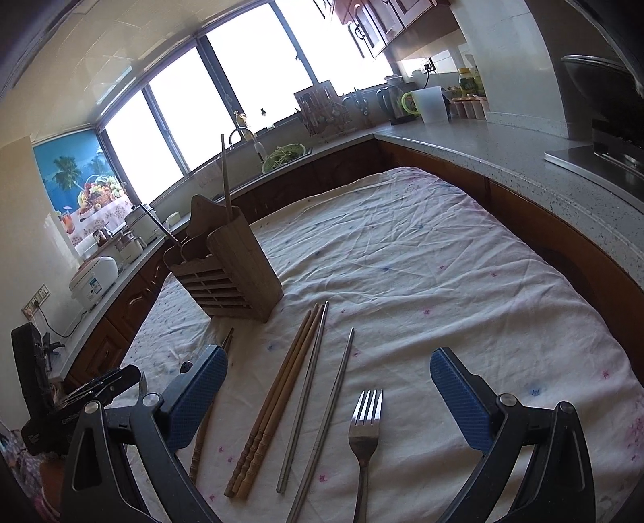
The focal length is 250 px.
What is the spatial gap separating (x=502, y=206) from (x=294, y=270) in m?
0.381

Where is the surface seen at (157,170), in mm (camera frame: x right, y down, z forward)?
(-1574, -984, 1755)

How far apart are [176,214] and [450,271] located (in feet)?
6.433

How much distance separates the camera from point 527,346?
151mm

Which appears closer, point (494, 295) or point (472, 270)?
point (494, 295)

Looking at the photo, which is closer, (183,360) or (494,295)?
(494,295)

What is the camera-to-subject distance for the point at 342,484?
0.133 metres

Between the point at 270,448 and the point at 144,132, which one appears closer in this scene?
the point at 270,448

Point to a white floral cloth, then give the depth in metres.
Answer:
(422, 256), 0.296 metres

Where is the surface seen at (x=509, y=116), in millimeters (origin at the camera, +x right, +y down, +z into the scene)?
(548, -481, 473)

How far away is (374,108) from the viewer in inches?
52.51

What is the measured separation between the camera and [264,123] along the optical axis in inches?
63.43

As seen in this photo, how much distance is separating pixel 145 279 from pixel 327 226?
1.224 metres

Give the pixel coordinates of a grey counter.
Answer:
[523,149]

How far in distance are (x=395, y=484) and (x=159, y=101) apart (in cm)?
262.1

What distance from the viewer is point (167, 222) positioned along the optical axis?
4.863 feet

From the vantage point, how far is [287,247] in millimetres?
482

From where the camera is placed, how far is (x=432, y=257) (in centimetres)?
28.7

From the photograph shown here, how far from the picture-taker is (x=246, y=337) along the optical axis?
12.32 inches
